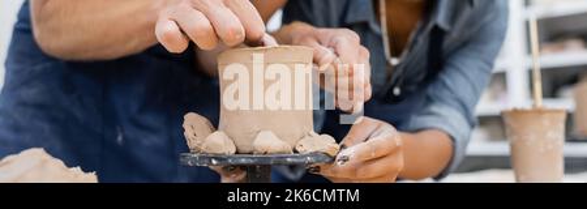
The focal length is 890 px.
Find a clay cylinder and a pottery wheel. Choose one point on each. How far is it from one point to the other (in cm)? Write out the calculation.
Clay cylinder: at (265, 93), depth ≈ 92.8 cm
Pottery wheel: at (253, 162), depth ≈ 86.8 cm
Gap across the image ≈ 6.9 cm
Depth gap = 92.8 - 86.8 = 6.0 cm
Distance = √(gap across the image² + depth gap²) = √(6.9² + 6.0²) = 9.1 cm
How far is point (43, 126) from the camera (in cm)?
109.7
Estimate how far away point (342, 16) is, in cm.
131.3
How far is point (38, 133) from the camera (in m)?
1.085
